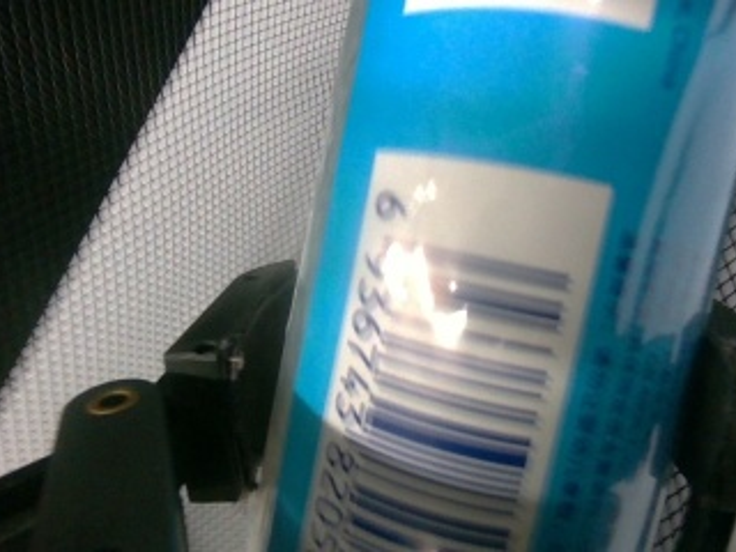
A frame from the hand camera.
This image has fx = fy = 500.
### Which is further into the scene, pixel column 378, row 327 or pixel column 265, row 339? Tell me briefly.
It would be pixel column 265, row 339.

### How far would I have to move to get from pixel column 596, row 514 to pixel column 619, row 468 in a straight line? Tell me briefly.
Around 0.006 m.

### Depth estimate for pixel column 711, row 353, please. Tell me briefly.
Around 0.069 m.

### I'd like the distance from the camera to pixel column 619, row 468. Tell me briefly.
Looks like 0.061 m.

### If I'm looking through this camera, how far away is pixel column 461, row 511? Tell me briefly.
0.060 m from the camera.

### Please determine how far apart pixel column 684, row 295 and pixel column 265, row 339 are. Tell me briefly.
The distance is about 0.062 m.

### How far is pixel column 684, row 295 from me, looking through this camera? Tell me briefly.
That's 0.061 m.

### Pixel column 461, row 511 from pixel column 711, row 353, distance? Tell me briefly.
It comes to 0.044 m.

